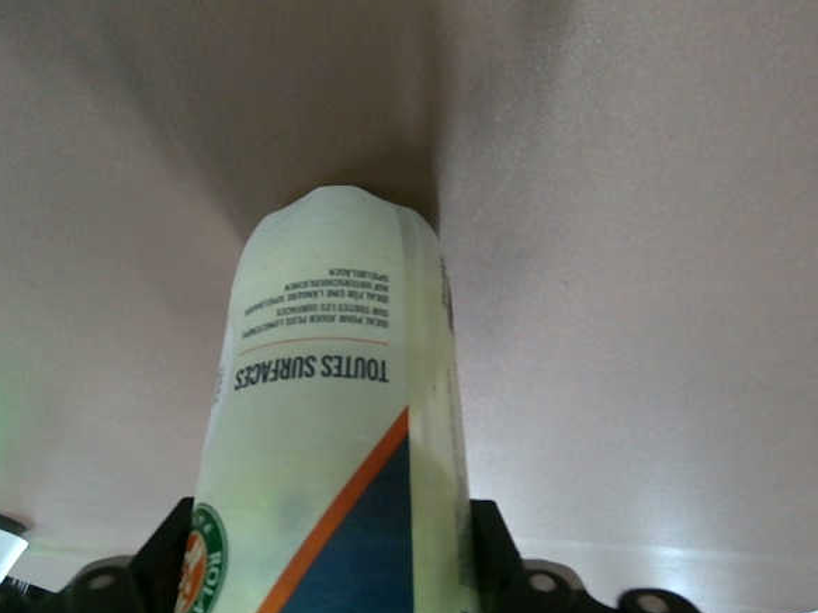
From the end effector's own viewpoint, up or down to point at the can seen at [340, 453]?
Answer: Up
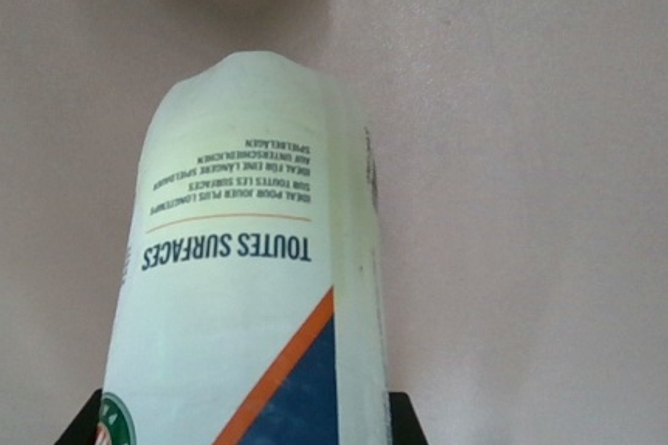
From the end effector's own viewpoint, up or down to point at the can seen at [244, 344]?
Answer: Up
